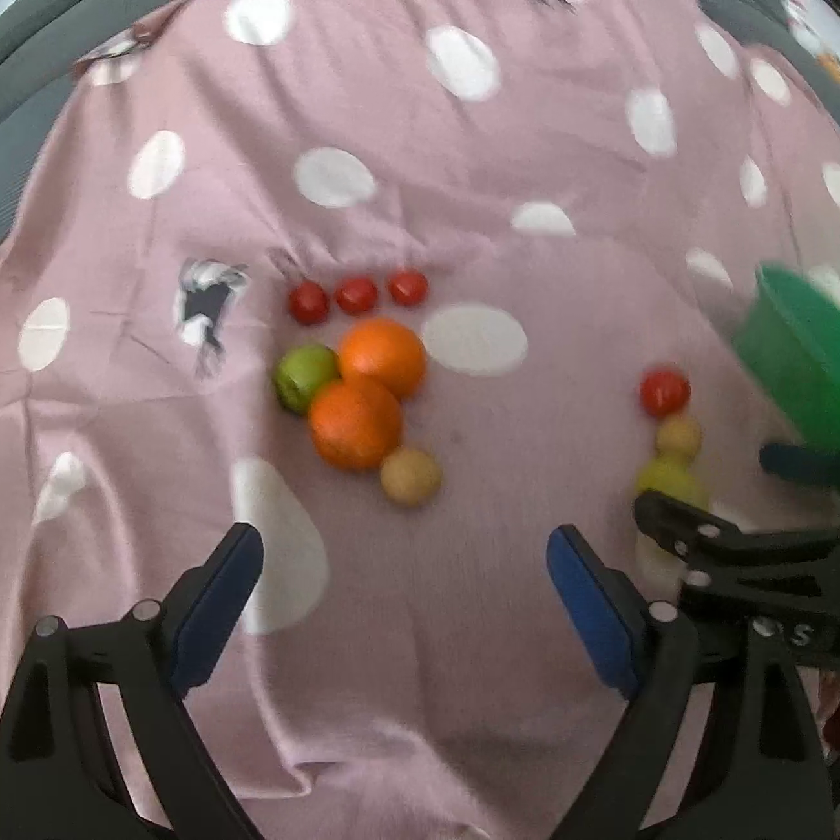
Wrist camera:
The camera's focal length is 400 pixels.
<question>Is the green apple at (x=305, y=369) or the small tan fruit at (x=409, y=473) the nearer one?</question>
<answer>The small tan fruit.</answer>
<question>Estimate, in the real 3D scene, the distance from the small tan fruit at (x=409, y=473) to the orange at (x=351, y=418). Answer in m.</question>
<answer>0.032 meters.</answer>
<question>Any idea how wide the small tan fruit at (x=409, y=473) is in m?</question>
<answer>0.024 meters.</answer>
<question>Estimate the camera's range to the orange at (x=351, y=418). Answer in m.</question>
<answer>0.161 meters.</answer>
